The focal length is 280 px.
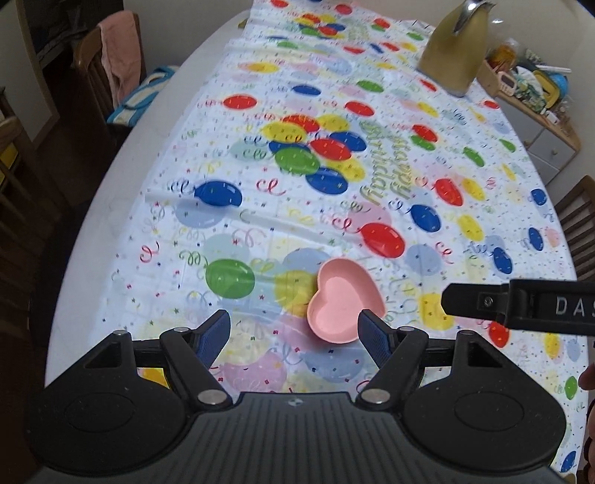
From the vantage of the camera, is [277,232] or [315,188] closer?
[277,232]

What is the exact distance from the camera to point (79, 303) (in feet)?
0.669

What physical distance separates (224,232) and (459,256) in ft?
0.870

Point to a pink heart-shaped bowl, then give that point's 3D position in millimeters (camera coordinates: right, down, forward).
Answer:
(344, 303), at (45, 50, 243)

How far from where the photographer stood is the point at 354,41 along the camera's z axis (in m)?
0.521

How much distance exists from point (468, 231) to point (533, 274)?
14.4 centimetres

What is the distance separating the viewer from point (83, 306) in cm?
20.4

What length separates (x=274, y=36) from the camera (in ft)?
1.625

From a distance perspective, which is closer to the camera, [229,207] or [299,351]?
[299,351]

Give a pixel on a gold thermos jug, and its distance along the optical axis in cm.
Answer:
(456, 48), 40.6 cm

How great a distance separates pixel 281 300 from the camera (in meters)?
0.238

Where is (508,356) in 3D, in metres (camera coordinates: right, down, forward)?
(0.253, 0.128, 0.238)

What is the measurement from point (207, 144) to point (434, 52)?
0.541 metres

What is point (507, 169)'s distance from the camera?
1.312ft

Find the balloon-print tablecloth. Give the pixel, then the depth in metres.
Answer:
(260, 194), 0.287 metres

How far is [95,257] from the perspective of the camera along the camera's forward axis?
0.746 ft

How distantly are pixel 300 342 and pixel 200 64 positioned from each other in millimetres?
482

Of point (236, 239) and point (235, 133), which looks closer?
point (236, 239)

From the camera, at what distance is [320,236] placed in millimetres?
271

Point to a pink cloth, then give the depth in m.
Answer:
[119, 48], 0.601 m

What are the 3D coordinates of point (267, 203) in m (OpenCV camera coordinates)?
(-0.027, -0.045, 0.283)
